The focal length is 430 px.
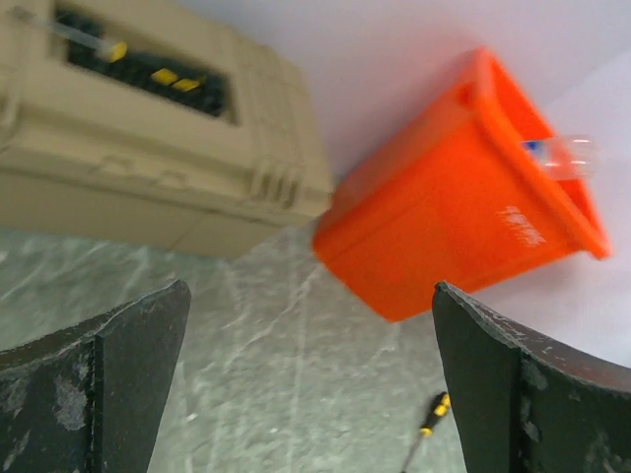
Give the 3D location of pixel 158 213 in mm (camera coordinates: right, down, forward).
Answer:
(-168, -25, 461)

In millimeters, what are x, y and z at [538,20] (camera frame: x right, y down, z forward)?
(364, -353, 679)

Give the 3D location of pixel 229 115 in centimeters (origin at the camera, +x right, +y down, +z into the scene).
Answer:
(-8.7, -12.3, 43.5)

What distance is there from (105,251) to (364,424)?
438 millimetres

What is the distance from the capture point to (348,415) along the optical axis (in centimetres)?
62.8

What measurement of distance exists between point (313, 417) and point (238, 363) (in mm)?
134

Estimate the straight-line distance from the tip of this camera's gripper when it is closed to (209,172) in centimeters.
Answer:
28.7

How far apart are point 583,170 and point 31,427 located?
0.675 metres

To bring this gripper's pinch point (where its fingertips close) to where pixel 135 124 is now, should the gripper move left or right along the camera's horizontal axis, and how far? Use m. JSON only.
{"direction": "left", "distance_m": 0.144}

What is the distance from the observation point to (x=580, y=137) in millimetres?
582

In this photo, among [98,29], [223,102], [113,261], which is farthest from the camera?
[113,261]

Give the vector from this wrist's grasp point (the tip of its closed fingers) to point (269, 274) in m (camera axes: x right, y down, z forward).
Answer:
(-0.068, 0.040, 0.510)

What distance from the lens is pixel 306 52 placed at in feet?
2.108

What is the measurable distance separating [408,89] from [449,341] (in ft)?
2.316

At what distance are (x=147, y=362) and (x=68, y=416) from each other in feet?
0.112

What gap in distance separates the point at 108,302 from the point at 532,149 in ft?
1.962

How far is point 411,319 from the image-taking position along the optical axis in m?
0.851

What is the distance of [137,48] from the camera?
39.9 centimetres

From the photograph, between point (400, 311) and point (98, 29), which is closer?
point (98, 29)

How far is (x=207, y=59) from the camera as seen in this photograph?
0.441m

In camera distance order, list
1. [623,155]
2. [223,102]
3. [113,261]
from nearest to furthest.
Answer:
[223,102]
[113,261]
[623,155]

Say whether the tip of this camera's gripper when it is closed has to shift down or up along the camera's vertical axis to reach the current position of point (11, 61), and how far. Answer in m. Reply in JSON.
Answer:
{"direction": "up", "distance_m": 0.138}

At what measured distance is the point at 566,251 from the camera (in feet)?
1.902

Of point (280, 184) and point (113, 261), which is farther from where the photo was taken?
point (113, 261)

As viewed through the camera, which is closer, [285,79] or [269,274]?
[285,79]

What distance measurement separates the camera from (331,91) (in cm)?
72.0

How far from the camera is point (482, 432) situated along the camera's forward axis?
100mm
